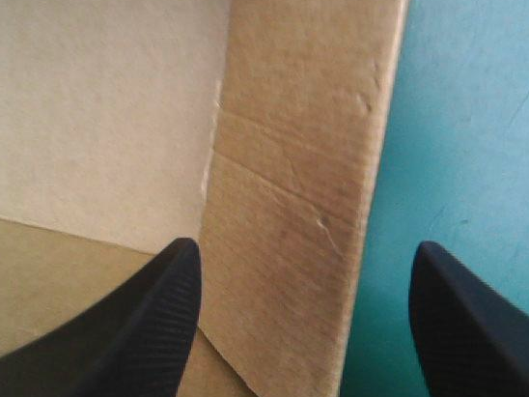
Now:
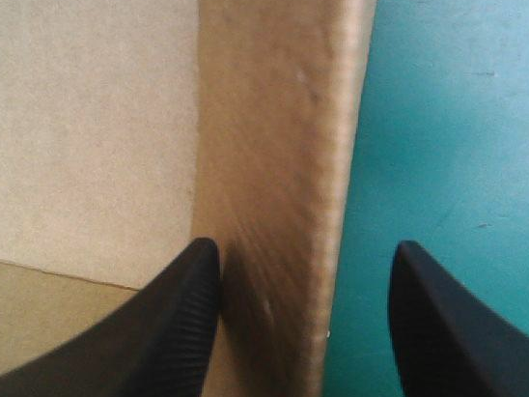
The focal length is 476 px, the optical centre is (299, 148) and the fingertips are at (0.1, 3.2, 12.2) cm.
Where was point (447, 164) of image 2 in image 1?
[439, 178]
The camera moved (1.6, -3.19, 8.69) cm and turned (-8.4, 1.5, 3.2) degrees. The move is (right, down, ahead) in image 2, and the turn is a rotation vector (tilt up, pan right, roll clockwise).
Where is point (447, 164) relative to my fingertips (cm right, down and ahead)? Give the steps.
Match in image 1: (439, 178)
Lens distortion: small
With the camera's turn undone = (439, 178) rotated by (8.4, -1.5, -3.2) degrees = (425, 101)
Parallax in y = 101 - 164 = -63 px
Pixels from centre = 101 - 148 = -47 px
Depth = (focal length * move down - pixels from centre * move ahead) / parallax = (476 * (-3.19) - (-47) * 8.69) / (-63) = (-1518.44 - (-408.43)) / (-63) = -1110.01 / (-63) = 17.6 cm
Right of the camera = (x - centre x) * depth / focal length = (447 - 299) * 17.6 / 476 = 5.5 cm
Down from the camera = (y - centre y) * depth / focal length = (164 - 148) * 17.6 / 476 = 0.6 cm
Offset = (right, down, depth) - fingertips = (5.5, 0.6, 17.6) - (0.1, 3.2, 12.2) = (5.4, -2.6, 5.4) cm
Between the fingers? no
